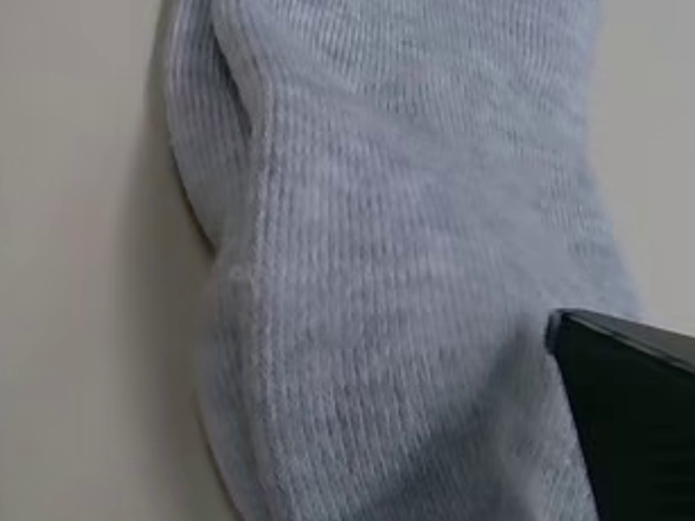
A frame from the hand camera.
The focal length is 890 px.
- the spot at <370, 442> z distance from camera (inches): 4
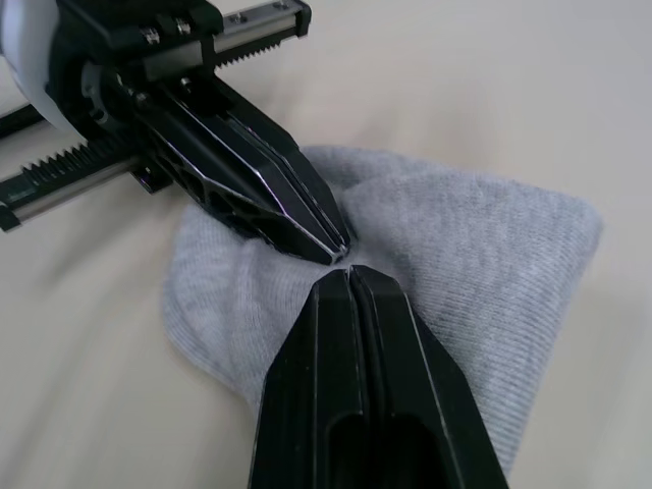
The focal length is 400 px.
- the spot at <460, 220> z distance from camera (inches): 4
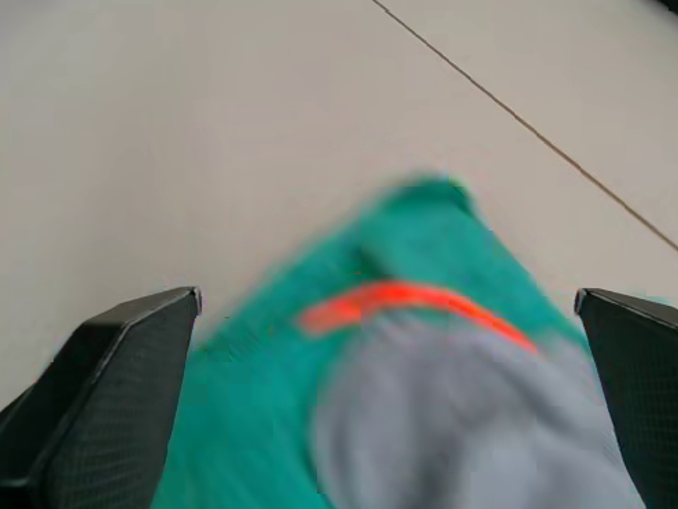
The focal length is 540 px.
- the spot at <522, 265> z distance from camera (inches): 10
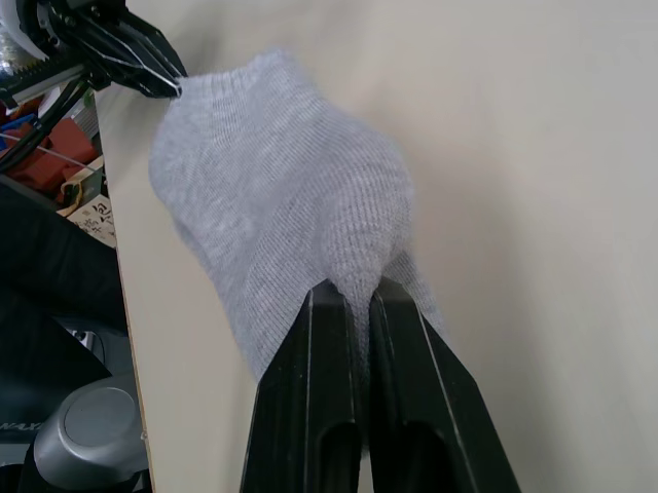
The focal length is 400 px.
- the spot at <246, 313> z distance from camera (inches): 4
